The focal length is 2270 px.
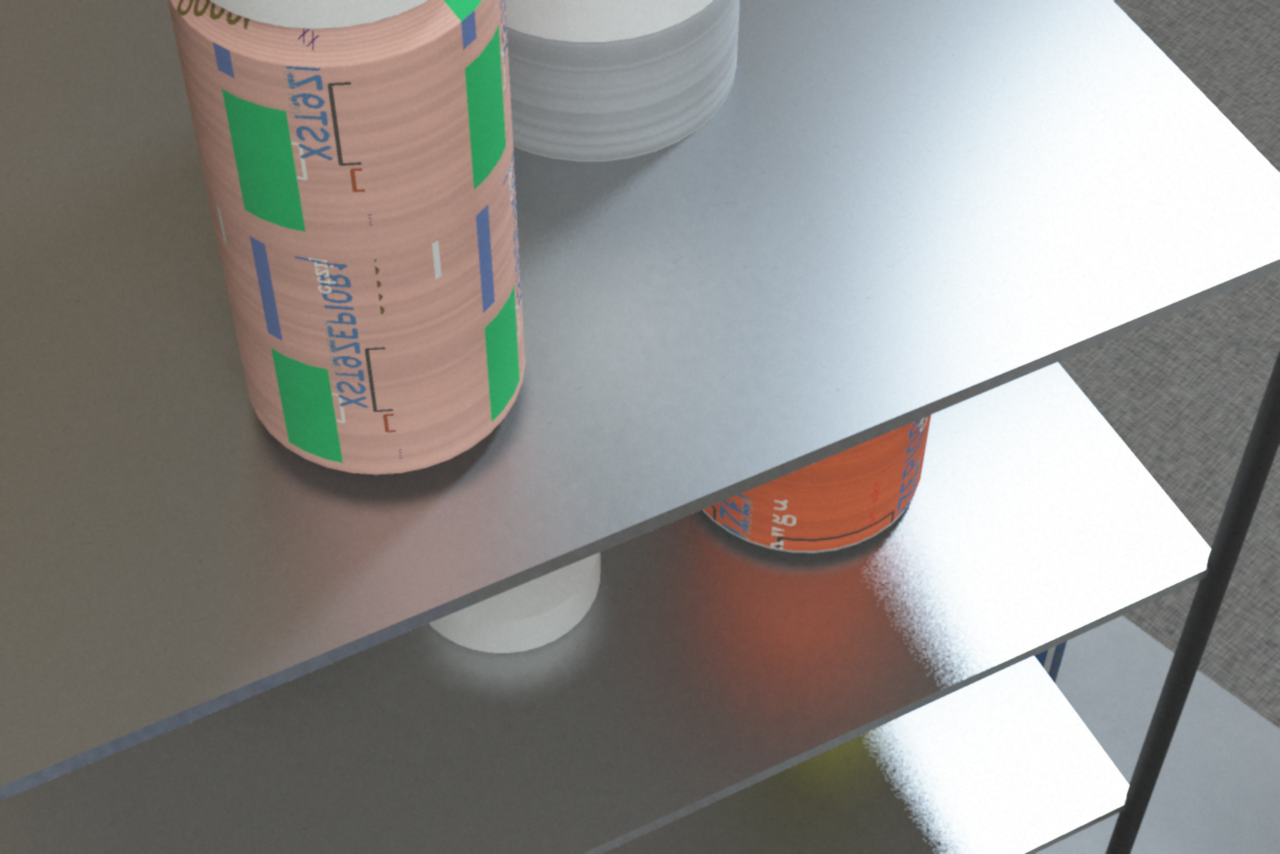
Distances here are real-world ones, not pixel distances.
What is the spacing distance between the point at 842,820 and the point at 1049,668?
0.673 ft

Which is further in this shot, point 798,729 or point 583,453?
point 798,729

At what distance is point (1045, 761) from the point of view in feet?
2.580

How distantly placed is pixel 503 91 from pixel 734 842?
384mm

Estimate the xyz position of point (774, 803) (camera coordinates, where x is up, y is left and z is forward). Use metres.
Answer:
(-0.129, -0.046, 0.776)

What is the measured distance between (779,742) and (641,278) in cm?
15.2

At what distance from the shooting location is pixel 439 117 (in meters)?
0.428

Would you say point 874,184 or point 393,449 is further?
point 874,184

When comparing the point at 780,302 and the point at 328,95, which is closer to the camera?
the point at 328,95

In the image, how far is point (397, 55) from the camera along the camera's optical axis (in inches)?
16.18

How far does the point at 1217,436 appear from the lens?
6.014ft

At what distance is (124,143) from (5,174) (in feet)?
0.100

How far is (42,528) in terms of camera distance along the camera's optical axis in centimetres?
50.1

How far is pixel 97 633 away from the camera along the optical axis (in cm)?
48.4

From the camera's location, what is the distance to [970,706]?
0.800 meters

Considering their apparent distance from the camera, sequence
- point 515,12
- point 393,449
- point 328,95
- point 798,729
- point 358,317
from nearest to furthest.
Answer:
1. point 328,95
2. point 358,317
3. point 393,449
4. point 515,12
5. point 798,729

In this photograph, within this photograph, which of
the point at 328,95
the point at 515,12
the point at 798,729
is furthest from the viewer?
the point at 798,729

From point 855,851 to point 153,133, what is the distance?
34.7 centimetres

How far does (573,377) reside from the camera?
0.529 metres

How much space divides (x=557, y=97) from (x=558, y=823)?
196 millimetres

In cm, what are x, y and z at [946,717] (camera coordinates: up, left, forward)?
(-10.2, -10.8, 79.7)

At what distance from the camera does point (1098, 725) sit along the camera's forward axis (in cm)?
96.3

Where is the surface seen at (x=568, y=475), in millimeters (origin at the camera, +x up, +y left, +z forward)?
(-11, 16, 511)
